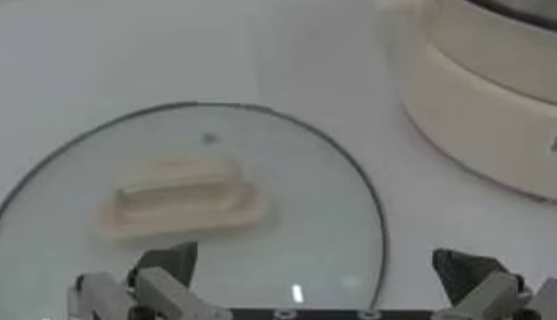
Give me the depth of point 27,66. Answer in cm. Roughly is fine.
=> Relative to the camera, point 27,66 sits at a depth of 56 centimeters.
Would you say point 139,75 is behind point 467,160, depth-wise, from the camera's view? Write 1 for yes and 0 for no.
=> 1
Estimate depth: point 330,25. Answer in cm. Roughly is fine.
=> The photo places point 330,25 at a depth of 61 centimeters.
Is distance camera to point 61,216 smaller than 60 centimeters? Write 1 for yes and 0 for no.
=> 1
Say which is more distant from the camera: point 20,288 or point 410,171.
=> Checking point 20,288 against point 410,171, the farther from the camera turns out to be point 410,171.
